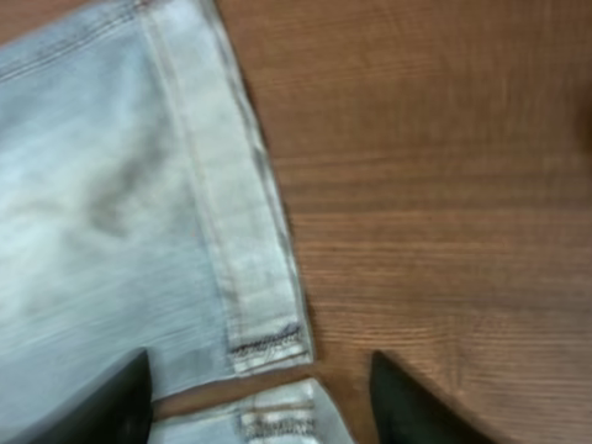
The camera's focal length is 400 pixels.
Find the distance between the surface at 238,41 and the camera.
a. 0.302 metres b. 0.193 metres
b. 0.193 metres
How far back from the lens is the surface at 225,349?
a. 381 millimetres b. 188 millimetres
b. 188 millimetres
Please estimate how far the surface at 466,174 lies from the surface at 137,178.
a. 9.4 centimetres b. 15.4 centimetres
b. 15.4 centimetres
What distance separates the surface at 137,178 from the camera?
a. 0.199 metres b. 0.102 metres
a. 0.199 metres
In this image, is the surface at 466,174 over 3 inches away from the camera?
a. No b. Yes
b. Yes
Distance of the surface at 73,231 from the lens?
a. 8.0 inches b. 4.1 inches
a. 8.0 inches
